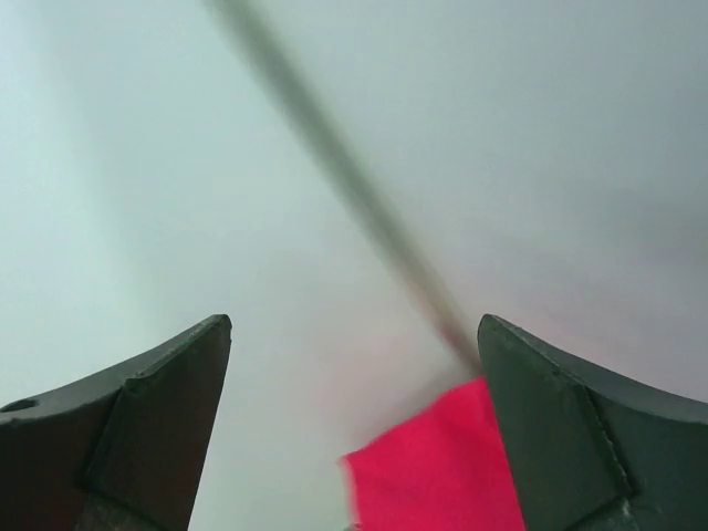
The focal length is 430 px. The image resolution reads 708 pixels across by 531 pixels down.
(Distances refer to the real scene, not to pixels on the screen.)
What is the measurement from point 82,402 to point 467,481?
0.457m

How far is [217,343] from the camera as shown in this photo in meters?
0.136

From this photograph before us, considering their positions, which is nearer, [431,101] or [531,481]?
[531,481]

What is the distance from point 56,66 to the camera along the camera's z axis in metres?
0.316

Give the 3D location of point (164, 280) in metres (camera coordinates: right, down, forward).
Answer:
(-0.185, 0.010, 0.410)

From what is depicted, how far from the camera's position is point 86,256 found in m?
0.373

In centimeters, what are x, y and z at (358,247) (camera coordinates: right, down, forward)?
(0.0, -2.4, 45.3)

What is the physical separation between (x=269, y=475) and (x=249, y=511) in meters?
0.063

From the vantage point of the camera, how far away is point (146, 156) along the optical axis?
36.5cm

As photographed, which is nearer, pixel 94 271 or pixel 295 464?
pixel 94 271

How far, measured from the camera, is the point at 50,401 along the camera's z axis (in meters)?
0.079

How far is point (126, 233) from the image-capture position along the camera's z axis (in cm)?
38.1

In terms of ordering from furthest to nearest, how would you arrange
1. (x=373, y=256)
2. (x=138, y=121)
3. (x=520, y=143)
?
(x=373, y=256), (x=138, y=121), (x=520, y=143)

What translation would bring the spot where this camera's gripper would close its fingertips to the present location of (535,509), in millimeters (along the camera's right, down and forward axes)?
(45, 39, -44)

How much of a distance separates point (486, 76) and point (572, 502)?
0.279m

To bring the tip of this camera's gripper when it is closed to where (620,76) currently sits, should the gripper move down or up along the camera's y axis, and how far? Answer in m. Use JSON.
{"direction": "up", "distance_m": 0.133}

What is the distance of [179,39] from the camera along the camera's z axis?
0.341 meters

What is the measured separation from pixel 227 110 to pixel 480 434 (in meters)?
0.421

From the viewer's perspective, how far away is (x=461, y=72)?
0.304 metres

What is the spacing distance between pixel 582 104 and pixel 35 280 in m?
0.436

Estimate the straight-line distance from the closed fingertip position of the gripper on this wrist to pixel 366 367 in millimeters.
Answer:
394

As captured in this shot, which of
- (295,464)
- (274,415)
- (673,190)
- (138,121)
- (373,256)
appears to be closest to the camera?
(673,190)

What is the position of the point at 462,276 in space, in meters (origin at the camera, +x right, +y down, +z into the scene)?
(0.104, 0.006, 0.432)

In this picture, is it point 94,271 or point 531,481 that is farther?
point 94,271

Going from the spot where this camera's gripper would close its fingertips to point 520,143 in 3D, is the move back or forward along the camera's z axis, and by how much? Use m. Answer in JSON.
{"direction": "forward", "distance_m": 0.162}

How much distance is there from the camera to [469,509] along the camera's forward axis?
0.441 meters

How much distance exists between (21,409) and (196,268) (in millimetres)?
352
